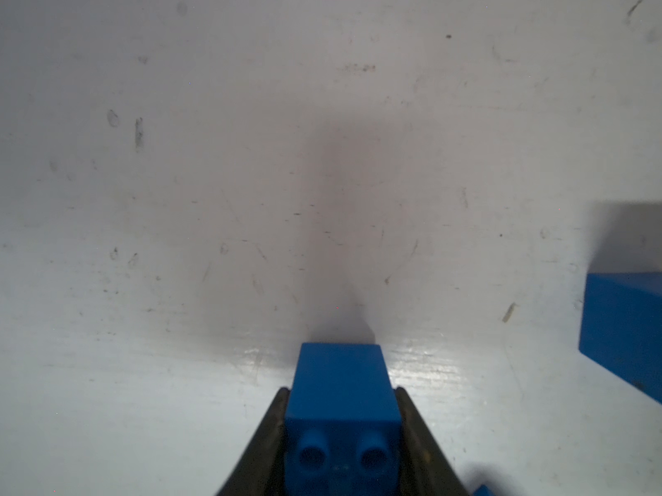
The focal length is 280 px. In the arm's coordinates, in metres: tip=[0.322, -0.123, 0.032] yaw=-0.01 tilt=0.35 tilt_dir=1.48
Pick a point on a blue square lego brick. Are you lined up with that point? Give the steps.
Blue square lego brick: pixel (343, 420)
Where the gripper would land: (340, 400)
Gap right in the picture ≈ 0.000 m
Gap up in the picture ≈ 0.009 m (as if seen from straight overhead; perspective puts the point's pixel below the landing spot)
Picture right, in the arm's axes = (cos(yaw), sin(yaw)) = (cos(-0.01), sin(-0.01)) = (1.000, -0.010)
Picture up, in the arm's axes = (-sin(yaw), cos(yaw)) = (0.010, 1.000)
Move = gap right * picture right + gap up * picture up = 0.000 * (1.000, -0.010) + 0.009 * (0.010, 1.000) = (0.000, 0.009) m
Target = tip + move = (0.322, -0.123) + (0.000, 0.009) = (0.322, -0.114) m
Distance to move = sqrt(0.000^2 + 0.009^2) = 0.009 m
Lined up (within 0.02 m)? 0.009 < 0.02, so yes
